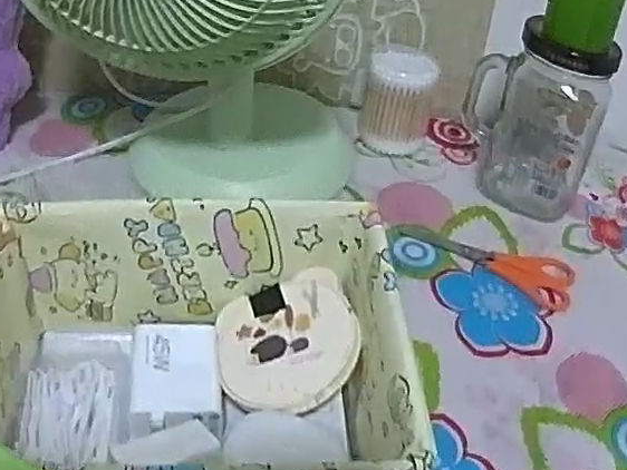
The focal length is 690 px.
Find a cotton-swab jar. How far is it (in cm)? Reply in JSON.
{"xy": [396, 100], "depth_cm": 49.9}
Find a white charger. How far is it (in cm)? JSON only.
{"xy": [165, 365], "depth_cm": 34.1}
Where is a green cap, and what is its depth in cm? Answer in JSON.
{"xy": [587, 12], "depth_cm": 37.6}
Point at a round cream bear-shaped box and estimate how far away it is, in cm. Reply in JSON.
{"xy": [293, 338], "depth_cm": 33.2}
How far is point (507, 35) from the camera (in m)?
0.530
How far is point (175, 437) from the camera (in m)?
0.296
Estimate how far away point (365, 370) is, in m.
0.314
